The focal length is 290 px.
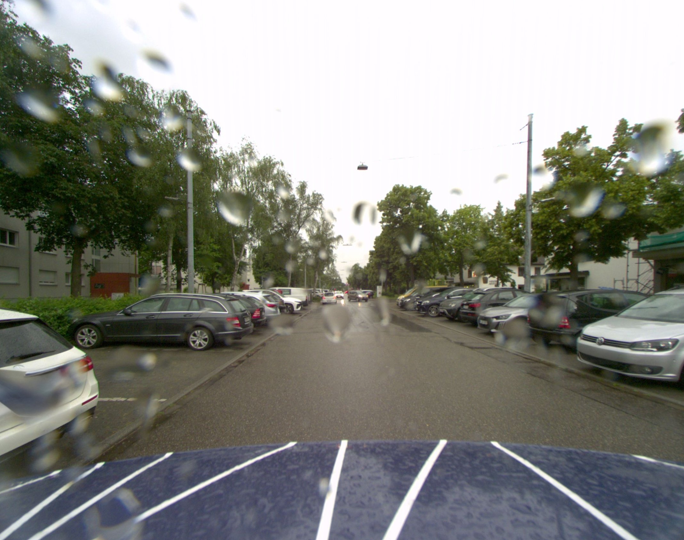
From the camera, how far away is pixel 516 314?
9.43 meters

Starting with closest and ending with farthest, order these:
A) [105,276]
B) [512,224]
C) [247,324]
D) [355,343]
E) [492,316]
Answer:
[247,324]
[355,343]
[492,316]
[512,224]
[105,276]

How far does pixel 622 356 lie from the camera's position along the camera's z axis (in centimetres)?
477

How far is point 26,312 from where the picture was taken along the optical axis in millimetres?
7304

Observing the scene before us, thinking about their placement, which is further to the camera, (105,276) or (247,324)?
(105,276)

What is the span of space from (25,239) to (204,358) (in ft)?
85.5

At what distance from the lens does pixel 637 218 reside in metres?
16.0

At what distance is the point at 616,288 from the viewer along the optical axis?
25.4 meters

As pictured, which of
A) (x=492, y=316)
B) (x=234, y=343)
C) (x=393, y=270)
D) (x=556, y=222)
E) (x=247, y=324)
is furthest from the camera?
(x=393, y=270)

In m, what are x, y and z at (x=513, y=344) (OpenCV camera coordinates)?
(5.43, 2.38, 9.02)

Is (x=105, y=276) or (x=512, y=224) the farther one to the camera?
(x=105, y=276)

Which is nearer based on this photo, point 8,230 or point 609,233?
point 609,233

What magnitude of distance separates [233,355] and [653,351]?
8.54 m

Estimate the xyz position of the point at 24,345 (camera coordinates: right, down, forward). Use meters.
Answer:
(-2.84, 0.68, 2.60)

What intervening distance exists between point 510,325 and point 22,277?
3199cm

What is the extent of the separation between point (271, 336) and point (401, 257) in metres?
23.2

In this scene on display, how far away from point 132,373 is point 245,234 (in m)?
24.4

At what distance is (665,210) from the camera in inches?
499

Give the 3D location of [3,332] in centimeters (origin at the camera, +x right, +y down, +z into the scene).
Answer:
(-299, 55, 257)

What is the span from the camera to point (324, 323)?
1482 cm

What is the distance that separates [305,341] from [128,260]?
1320 inches

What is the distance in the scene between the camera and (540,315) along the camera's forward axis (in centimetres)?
771

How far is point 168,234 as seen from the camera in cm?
1736
